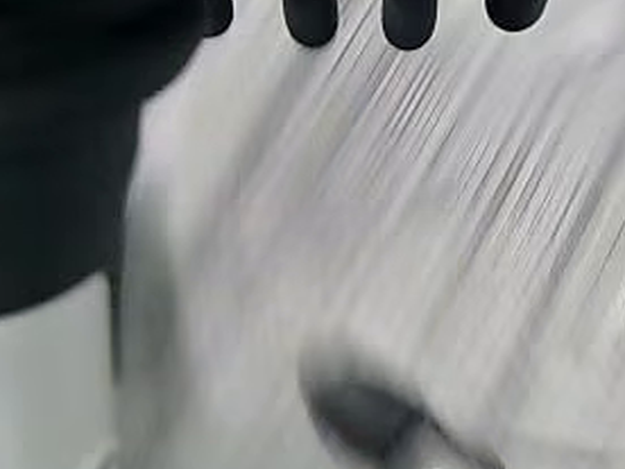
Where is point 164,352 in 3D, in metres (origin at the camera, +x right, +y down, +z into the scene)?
(-0.123, 0.098, 0.610)

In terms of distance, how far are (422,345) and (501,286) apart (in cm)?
7.8

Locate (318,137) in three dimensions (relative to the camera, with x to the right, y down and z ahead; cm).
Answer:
(0.5, -8.7, 62.7)

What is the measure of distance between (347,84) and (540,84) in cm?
16.7

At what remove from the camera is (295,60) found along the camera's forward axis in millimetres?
652

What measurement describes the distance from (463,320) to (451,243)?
6.3 cm

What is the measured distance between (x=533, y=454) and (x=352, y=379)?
146 mm

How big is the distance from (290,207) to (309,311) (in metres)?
0.092

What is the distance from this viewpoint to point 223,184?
2.087ft

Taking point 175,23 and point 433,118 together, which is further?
point 433,118

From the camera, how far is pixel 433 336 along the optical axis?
56.2cm

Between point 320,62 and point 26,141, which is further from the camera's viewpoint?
point 320,62

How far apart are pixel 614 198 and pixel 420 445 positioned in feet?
0.805

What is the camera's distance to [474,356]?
0.552 meters

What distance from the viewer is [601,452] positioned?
1.693 feet

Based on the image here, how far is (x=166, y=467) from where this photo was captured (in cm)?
58.4

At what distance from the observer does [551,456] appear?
52.3cm

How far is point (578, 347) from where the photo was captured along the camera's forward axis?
0.536m

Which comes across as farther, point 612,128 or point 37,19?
point 612,128

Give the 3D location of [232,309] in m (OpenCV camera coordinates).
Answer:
(-0.067, 0.062, 0.606)

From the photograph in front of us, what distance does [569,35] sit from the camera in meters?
0.592
